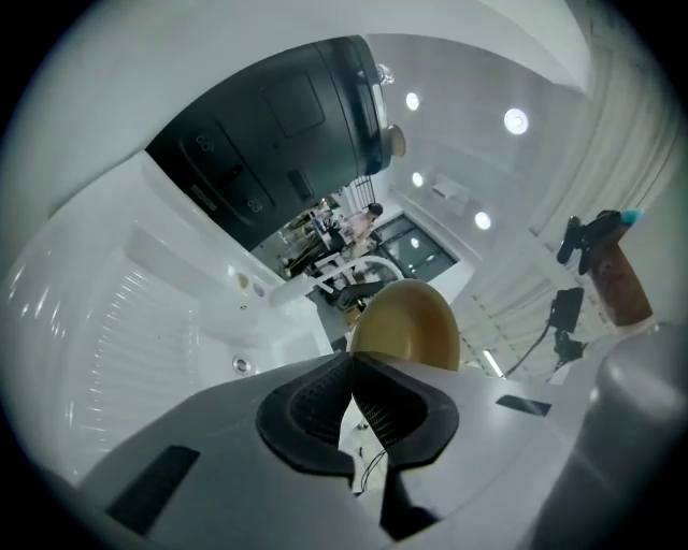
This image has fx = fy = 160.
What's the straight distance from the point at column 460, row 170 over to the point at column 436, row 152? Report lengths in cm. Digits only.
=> 88.9
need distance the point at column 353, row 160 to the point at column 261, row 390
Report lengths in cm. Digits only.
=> 62.1
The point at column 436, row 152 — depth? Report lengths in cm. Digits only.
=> 363.1
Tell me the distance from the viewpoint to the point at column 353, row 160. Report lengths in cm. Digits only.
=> 49.5
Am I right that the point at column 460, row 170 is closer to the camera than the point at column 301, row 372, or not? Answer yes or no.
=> No
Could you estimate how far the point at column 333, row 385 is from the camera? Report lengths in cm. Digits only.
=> 8.2
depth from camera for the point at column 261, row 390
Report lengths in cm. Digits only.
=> 5.8
